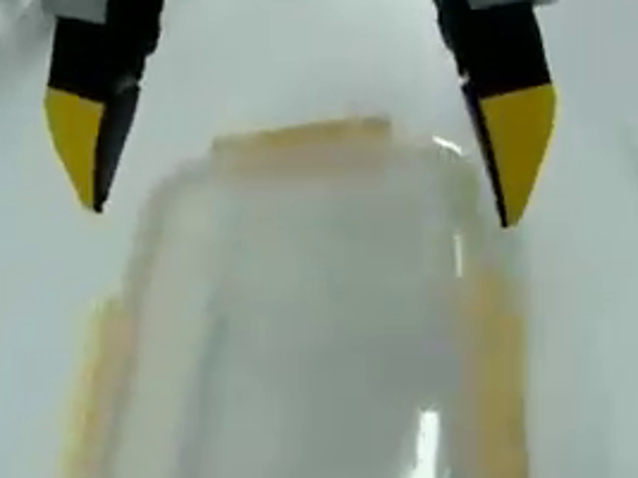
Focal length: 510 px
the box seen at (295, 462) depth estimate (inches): 7
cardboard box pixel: Not visible.
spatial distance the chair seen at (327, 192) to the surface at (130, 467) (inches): Not in frame.
